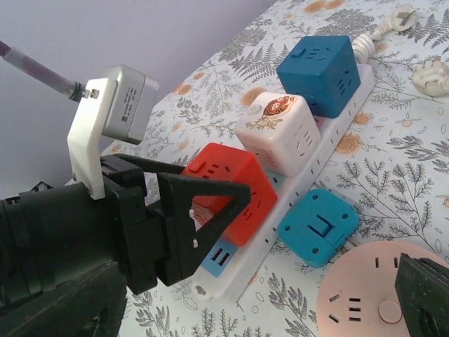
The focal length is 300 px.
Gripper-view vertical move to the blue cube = up
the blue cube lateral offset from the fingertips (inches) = 2.0 to the right
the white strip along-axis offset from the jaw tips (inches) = 9.5
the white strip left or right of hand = right
